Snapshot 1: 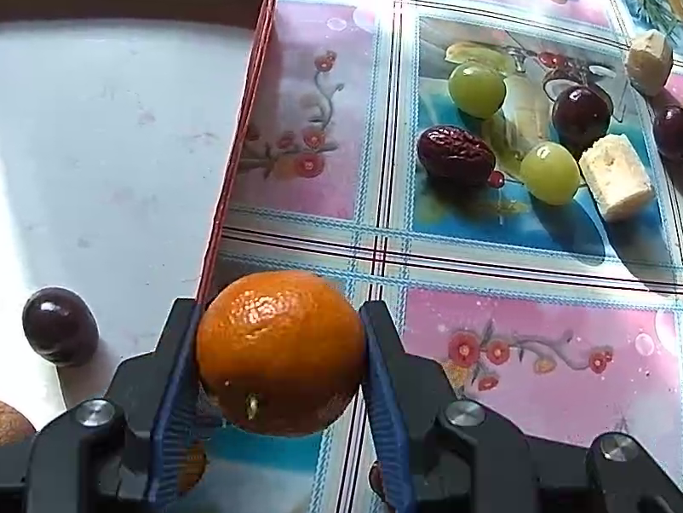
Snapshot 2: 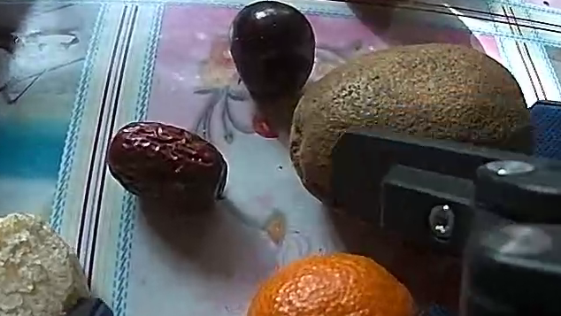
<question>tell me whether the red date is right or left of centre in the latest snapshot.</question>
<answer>Left</answer>
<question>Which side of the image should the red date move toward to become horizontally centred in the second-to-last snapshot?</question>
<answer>Left</answer>
